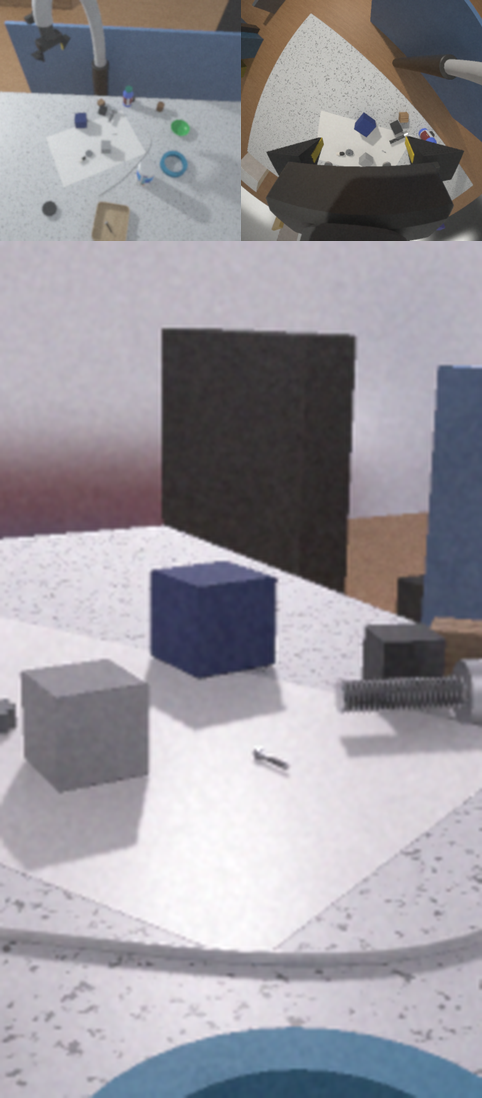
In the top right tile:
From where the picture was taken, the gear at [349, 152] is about 512 mm away.
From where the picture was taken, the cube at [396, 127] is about 423 mm away.
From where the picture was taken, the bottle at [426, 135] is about 412 mm away.
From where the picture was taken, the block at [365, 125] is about 403 mm away.
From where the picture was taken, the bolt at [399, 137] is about 455 mm away.
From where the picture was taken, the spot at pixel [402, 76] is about 1163 mm away.
